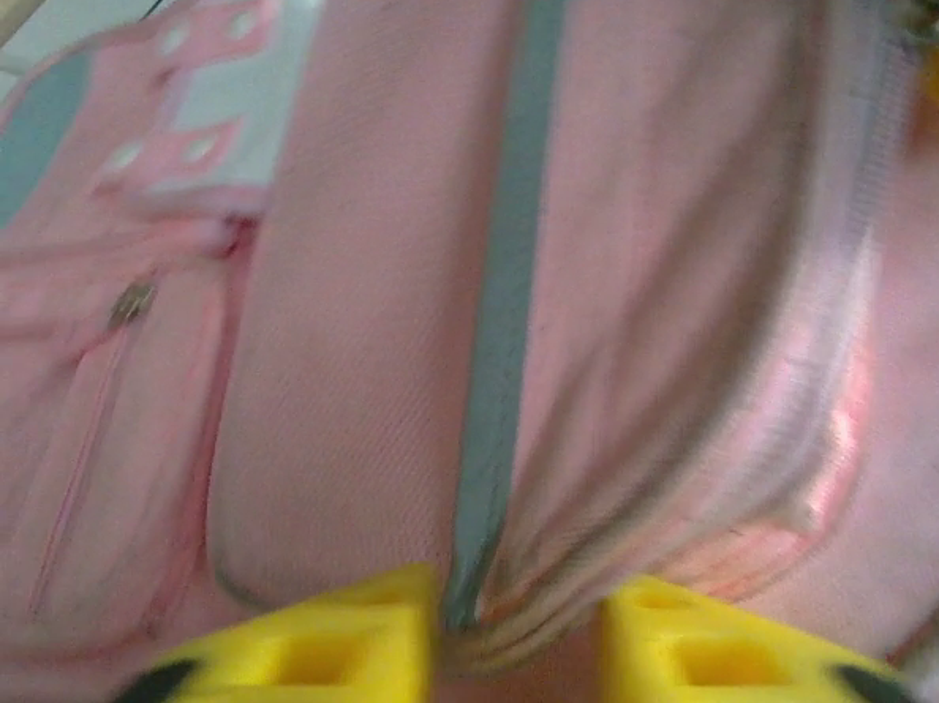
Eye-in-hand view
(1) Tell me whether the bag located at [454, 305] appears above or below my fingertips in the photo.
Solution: In the photo, the bag located at [454, 305] is above the fingertips.
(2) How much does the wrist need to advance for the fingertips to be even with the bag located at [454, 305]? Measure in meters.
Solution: Roughly 0.050 m ahead of the tips.
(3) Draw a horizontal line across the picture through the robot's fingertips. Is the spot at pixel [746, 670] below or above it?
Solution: The spot at pixel [746, 670] appears below the robot's fingertips in the picture.
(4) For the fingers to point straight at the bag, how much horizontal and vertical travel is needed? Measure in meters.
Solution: Move 0.011 m left and 0.028 m up.
